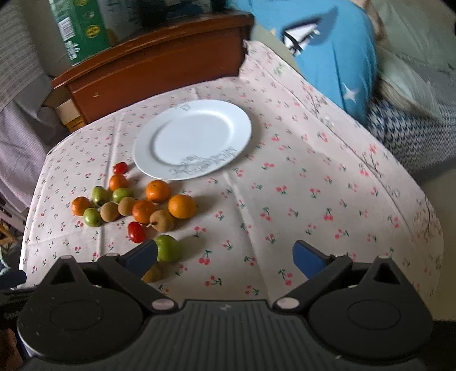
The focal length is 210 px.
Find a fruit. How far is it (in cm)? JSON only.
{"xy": [136, 207], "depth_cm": 25.0}
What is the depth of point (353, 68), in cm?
18.9
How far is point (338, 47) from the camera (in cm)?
18.2
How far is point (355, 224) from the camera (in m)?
0.22
